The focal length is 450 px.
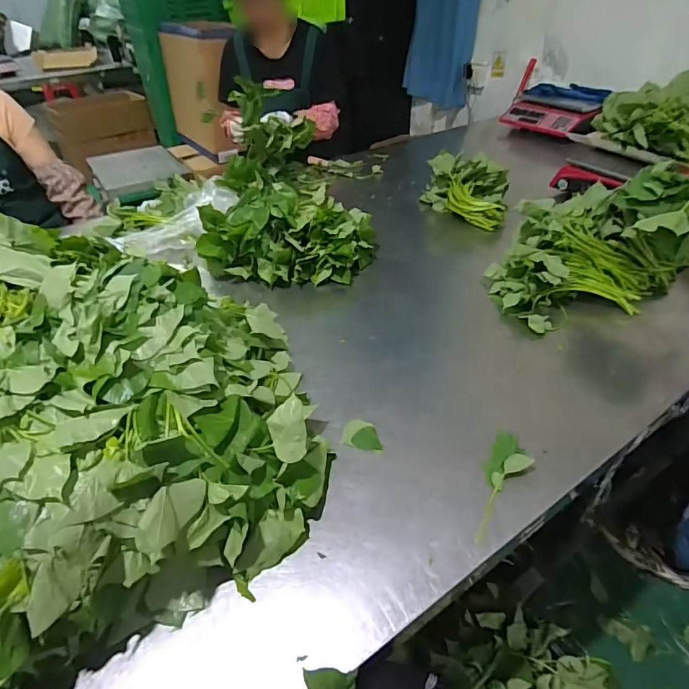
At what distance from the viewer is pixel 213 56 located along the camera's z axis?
183.9 cm

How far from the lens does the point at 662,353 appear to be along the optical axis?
83.5 cm

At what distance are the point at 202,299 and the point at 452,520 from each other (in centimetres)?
43.2

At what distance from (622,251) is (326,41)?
1.72 meters

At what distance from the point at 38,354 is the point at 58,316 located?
47 millimetres

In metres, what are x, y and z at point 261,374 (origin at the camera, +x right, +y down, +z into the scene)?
(-0.114, 0.041, 0.615)

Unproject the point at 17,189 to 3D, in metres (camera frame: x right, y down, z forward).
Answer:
(-0.943, -0.445, 1.297)

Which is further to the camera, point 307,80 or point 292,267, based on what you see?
point 307,80

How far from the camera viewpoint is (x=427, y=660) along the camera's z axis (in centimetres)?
86.5

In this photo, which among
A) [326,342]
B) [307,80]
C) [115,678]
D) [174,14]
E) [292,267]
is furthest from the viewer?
[174,14]

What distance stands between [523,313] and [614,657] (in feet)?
3.12

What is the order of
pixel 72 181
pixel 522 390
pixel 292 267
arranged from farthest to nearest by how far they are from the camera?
pixel 72 181 > pixel 292 267 > pixel 522 390

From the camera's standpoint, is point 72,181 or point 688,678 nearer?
point 688,678

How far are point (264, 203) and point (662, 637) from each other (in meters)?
1.42

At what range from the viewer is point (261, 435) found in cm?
53.9

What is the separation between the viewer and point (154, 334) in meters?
0.54

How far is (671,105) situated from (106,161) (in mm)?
2174

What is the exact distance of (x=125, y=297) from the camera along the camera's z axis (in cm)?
55.2

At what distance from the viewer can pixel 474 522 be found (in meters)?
0.56

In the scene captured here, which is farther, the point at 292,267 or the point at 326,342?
the point at 292,267

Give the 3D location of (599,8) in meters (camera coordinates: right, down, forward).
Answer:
(0.891, -1.175, 1.575)

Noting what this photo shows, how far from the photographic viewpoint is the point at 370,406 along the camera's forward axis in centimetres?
69.8

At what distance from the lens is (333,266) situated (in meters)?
0.95
